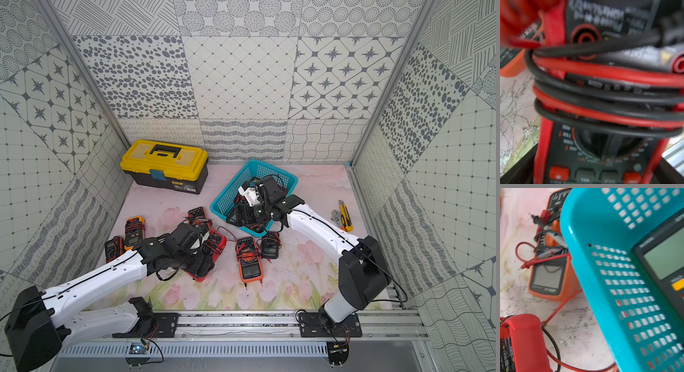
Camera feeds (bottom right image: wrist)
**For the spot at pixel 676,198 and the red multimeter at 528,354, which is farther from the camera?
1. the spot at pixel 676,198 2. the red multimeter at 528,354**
1. the spot at pixel 676,198

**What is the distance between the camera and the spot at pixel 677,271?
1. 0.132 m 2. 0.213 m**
2. 0.213 m

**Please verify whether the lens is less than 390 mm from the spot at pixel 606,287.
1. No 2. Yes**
2. Yes

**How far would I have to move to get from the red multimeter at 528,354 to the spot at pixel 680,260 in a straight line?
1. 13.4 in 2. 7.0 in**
2. 7.0 in

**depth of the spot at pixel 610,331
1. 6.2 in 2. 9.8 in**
1. 6.2 in

